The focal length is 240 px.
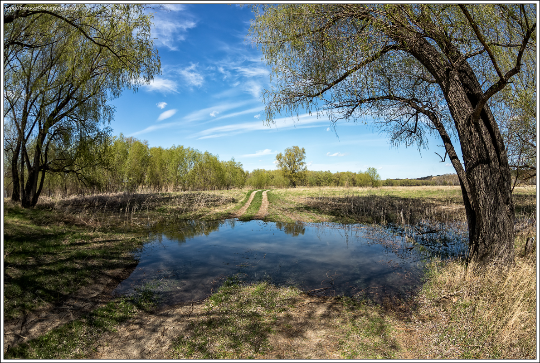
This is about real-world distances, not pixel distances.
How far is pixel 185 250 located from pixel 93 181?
885 centimetres

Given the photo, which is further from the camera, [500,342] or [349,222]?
[349,222]

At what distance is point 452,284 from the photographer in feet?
14.2

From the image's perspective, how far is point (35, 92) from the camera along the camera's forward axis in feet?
33.5

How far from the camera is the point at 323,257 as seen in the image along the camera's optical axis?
708 centimetres

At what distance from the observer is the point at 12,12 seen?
491cm

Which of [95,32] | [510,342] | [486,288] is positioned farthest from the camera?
[95,32]

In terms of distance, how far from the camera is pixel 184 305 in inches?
170

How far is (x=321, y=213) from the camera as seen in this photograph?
47.7 feet

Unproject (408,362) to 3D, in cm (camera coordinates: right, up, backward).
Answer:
(141, -185, -245)

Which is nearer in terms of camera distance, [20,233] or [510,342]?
[510,342]

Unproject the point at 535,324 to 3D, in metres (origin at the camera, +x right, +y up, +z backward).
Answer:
(3.34, -1.79, -3.00)

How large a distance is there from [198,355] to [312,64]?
6337 mm

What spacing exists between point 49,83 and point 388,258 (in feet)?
50.6

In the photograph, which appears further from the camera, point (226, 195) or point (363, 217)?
point (226, 195)

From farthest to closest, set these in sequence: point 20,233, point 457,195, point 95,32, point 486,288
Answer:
point 457,195
point 95,32
point 20,233
point 486,288

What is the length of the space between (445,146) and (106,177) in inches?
1141

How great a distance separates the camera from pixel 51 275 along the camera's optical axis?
16.4 ft

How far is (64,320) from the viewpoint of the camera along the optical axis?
3.74m

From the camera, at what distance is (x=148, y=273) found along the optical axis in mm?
5949

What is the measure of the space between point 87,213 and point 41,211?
5.93 feet

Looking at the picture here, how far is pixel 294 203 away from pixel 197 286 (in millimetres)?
14856

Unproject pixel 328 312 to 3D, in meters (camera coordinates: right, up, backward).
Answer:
(0.97, -2.19, -4.00)
